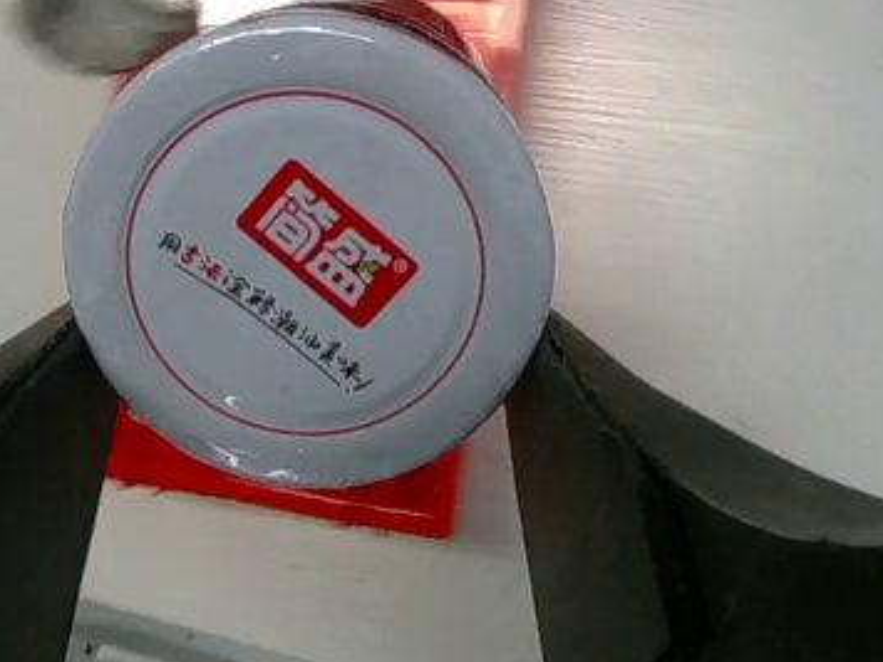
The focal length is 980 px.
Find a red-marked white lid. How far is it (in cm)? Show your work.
Location: (308, 229)
Edges: (202, 35), (417, 465)
Apparent size = sqrt((417 - 202)**2 + (465 - 35)**2) = 481 px
Real size ~ 5.7 cm
Depth = focal length * real size / apparent size = 980 * 5.7 / 481 = 11.6 cm
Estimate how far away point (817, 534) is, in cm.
6.0
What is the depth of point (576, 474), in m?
0.101
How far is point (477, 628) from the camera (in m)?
0.413
